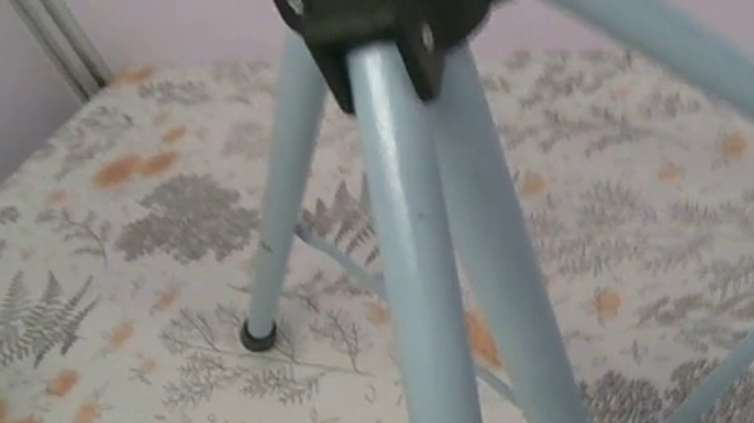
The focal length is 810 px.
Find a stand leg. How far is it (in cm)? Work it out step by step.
Pixel: (498, 262)
Edges: (476, 292), (540, 271)
Apparent size = √((540 - 476)² + (292 - 271)²) = 67 px
Physical size ≈ 1.8 cm
Depth = focal length · physical size / apparent size = 810 · 1.8 / 67 = 21.8 cm
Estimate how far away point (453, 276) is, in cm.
14.2
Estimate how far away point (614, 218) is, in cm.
44.5
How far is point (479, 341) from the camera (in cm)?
40.9
